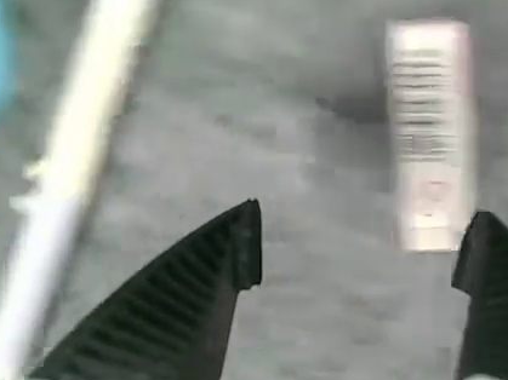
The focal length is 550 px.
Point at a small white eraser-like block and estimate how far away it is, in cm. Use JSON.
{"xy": [428, 127], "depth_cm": 13.2}
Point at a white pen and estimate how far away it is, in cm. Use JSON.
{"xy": [78, 157], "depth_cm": 14.3}
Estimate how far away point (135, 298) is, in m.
0.094
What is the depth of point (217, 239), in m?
0.114
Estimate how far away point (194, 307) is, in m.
0.094
